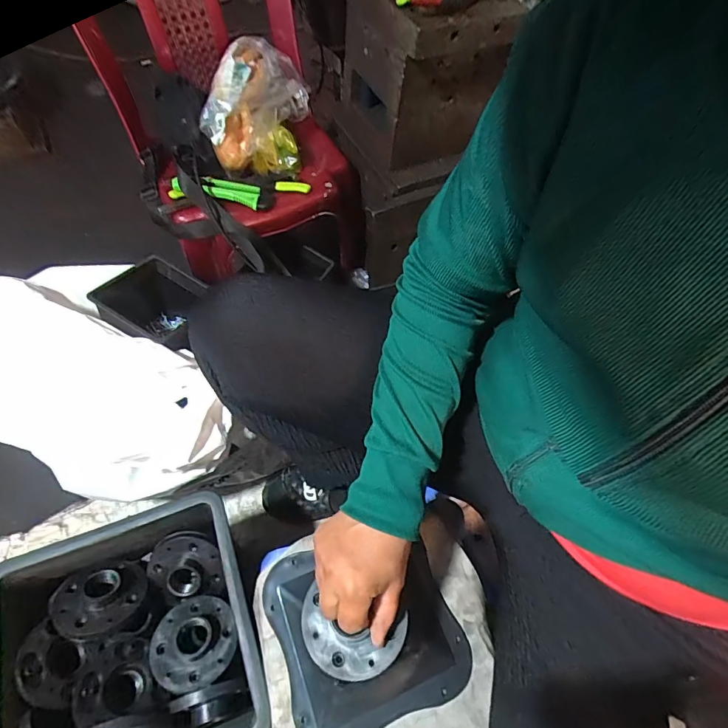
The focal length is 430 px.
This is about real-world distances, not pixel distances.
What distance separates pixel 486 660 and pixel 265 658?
0.23 metres

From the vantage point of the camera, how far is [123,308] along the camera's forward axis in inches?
25.89

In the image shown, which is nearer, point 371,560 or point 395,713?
point 371,560

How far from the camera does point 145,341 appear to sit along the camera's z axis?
55.0cm

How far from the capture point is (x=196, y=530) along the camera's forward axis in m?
0.55

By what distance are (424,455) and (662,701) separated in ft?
0.83

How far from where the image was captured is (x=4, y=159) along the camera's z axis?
116.0 centimetres

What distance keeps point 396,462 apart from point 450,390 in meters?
0.08

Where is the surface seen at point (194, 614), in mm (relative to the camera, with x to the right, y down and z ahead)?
(-204, 302, 523)

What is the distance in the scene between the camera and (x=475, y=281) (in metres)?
0.34

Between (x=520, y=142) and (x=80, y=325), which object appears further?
(x=80, y=325)

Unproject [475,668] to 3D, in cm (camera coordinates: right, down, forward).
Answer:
(11.4, 31.3, 44.6)

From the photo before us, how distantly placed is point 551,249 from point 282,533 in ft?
2.19

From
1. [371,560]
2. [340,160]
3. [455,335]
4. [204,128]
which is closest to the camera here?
[371,560]

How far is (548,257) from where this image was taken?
239 millimetres

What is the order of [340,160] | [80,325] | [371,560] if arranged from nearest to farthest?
1. [371,560]
2. [80,325]
3. [340,160]

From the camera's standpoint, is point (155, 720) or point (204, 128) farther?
point (204, 128)

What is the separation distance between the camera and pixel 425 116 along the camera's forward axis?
2.132 feet

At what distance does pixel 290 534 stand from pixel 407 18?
788 millimetres

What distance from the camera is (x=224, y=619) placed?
0.53 m

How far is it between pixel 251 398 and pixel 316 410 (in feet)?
0.23

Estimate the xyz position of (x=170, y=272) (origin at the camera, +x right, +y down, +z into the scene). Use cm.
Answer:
(-29.3, -13.9, 65.7)

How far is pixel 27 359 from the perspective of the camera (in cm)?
57.3
